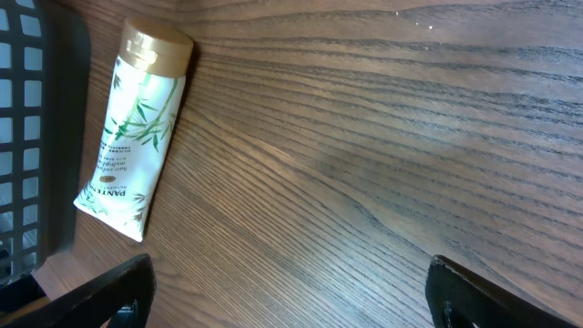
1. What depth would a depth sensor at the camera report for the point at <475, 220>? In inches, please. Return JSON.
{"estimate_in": 6.0}
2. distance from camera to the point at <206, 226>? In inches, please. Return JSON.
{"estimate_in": 10.2}
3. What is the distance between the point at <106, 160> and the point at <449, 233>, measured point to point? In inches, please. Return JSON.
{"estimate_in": 9.9}
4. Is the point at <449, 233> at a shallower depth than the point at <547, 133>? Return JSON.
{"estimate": false}
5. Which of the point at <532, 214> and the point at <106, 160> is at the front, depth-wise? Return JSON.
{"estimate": "point at <532, 214>"}
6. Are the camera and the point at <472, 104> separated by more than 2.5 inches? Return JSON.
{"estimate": true}
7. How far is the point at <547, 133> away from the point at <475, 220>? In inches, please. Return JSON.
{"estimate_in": 2.0}
